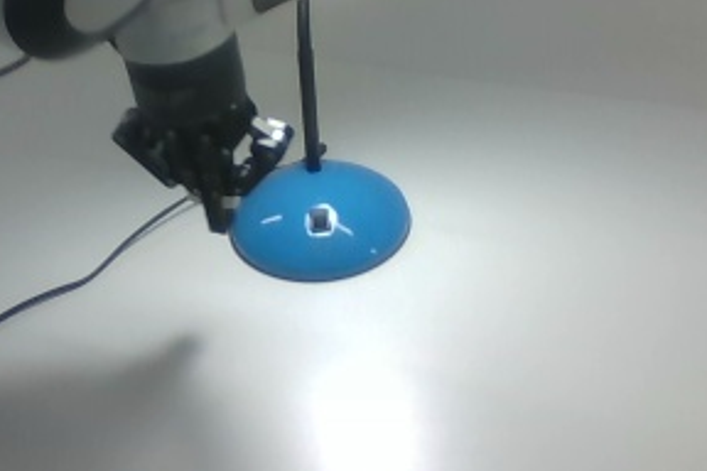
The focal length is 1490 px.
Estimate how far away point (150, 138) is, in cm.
102.1
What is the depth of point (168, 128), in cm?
98.5
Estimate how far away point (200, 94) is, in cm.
93.5
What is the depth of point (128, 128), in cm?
101.8
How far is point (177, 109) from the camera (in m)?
0.941
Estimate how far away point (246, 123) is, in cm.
96.7
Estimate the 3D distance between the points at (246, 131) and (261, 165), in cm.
2.8
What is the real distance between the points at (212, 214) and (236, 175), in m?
0.040
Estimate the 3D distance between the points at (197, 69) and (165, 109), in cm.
3.7
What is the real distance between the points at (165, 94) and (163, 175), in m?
0.107
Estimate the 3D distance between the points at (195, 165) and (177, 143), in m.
0.028
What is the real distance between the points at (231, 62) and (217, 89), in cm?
2.0
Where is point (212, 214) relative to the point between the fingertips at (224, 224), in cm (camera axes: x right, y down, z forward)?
-0.9, -0.8, -1.9
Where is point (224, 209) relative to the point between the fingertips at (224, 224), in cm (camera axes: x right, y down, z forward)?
-0.1, -1.2, -2.2
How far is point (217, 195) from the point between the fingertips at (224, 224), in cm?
4.5
